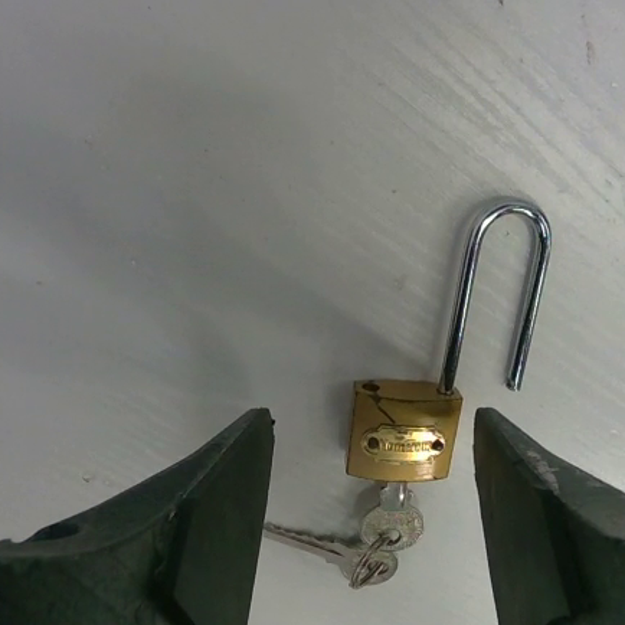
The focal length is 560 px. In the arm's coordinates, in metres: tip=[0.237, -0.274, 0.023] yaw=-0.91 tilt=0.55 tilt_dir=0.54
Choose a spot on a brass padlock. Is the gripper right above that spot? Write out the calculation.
Brass padlock: pixel (405, 421)
Going straight down, the gripper lands at: (371, 416)
Error right in the image ≈ 0.009 m
Error up in the image ≈ -0.002 m
Image right, in the arm's axes = (cos(yaw), sin(yaw)) = (cos(-0.91), sin(-0.91)) = (0.614, -0.790)
Image up, in the arm's axes = (-sin(yaw), cos(yaw)) = (0.790, 0.614)
Move = error right × image right + error up × image up = 0.009 × (0.614, -0.790) + (-0.002) × (0.790, 0.614) = (0.004, -0.008) m
New position = tip + move = (0.237, -0.274) + (0.004, -0.008) = (0.241, -0.282) m
Distance to move = √(0.004² + (-0.008)²) = 0.009 m
Lined up (within 0.02 m)? 0.009 < 0.02, so yes
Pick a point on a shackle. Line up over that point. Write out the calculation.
Shackle: pixel (517, 208)
Going straight down, the gripper lands at: (371, 416)
Error right in the image ≈ 0.038 m
Error up in the image ≈ 0.053 m
Image right, in the arm's axes = (cos(yaw), sin(yaw)) = (cos(-0.91), sin(-0.91)) = (0.614, -0.790)
Image up, in the arm's axes = (-sin(yaw), cos(yaw)) = (0.790, 0.614)
Move = error right × image right + error up × image up = 0.038 × (0.614, -0.790) + 0.053 × (0.790, 0.614) = (0.065, 0.003) m
New position = tip + move = (0.237, -0.274) + (0.065, 0.003) = (0.302, -0.271) m
Distance to move = √(0.065² + 0.003²) = 0.065 m
Already lined up (within 0.02 m)? 0.065 ≥ 0.02, so no
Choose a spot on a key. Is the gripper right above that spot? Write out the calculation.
Key: pixel (395, 514)
Going straight down, the gripper lands at: (371, 416)
Error right in the image ≈ 0.007 m
Error up in the image ≈ -0.036 m
Image right, in the arm's axes = (cos(yaw), sin(yaw)) = (cos(-0.91), sin(-0.91)) = (0.614, -0.790)
Image up, in the arm's axes = (-sin(yaw), cos(yaw)) = (0.790, 0.614)
Move = error right × image right + error up × image up = 0.007 × (0.614, -0.790) + (-0.036) × (0.790, 0.614) = (-0.024, -0.028) m
New position = tip + move = (0.237, -0.274) + (-0.024, -0.028) = (0.213, -0.302) m
Distance to move = √((-0.024)² + (-0.028)²) = 0.037 m
Lined up (within 0.02 m)? 0.037 ≥ 0.02, so no
